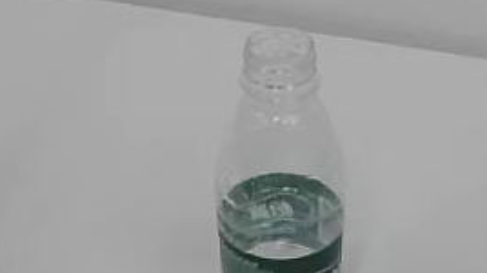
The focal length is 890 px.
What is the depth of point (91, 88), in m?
0.623
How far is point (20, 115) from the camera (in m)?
0.596
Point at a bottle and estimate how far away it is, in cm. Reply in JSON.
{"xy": [284, 210], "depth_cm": 38.7}
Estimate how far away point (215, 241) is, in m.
0.519
